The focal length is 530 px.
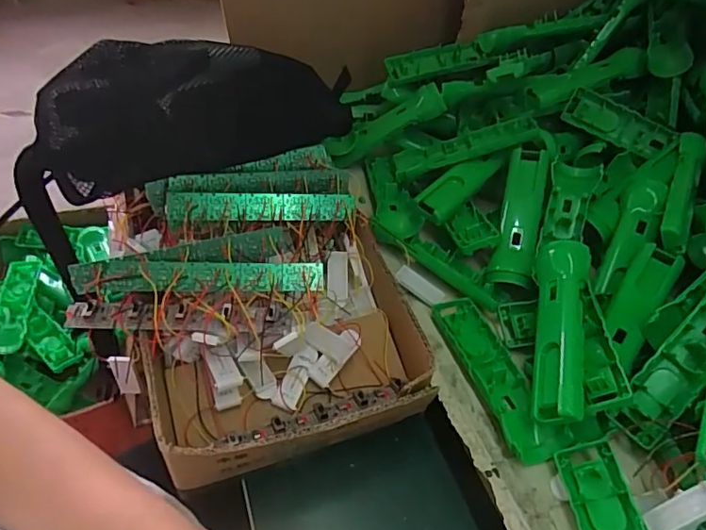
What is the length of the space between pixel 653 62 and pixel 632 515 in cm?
45.7

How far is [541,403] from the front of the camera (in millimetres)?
410

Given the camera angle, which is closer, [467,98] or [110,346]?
[110,346]

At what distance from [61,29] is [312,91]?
1423 millimetres

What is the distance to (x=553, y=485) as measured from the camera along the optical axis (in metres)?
0.399

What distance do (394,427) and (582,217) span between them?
27.9cm

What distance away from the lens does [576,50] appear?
637 millimetres

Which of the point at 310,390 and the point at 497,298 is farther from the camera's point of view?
the point at 497,298

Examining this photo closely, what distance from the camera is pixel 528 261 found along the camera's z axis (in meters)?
0.515

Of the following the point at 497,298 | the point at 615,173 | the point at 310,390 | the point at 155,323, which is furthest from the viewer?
the point at 615,173

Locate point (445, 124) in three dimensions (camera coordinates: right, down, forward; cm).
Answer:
(11.0, -16.8, 63.3)

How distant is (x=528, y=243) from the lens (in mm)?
521

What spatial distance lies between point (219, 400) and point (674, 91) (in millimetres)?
562

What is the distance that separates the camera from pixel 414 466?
0.438 m

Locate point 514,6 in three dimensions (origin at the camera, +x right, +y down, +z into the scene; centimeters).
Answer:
(18.9, -30.3, 61.7)

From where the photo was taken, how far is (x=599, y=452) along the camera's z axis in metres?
0.391

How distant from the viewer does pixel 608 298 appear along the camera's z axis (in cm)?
48.2

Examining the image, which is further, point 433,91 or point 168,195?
point 433,91

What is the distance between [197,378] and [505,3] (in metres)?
0.530

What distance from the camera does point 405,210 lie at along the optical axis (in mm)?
583

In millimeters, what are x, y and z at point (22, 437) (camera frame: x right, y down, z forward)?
(-161, 84, 265)

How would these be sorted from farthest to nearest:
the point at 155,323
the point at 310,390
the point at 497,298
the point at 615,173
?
the point at 615,173 > the point at 497,298 > the point at 310,390 > the point at 155,323

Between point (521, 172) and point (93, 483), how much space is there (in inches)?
17.95
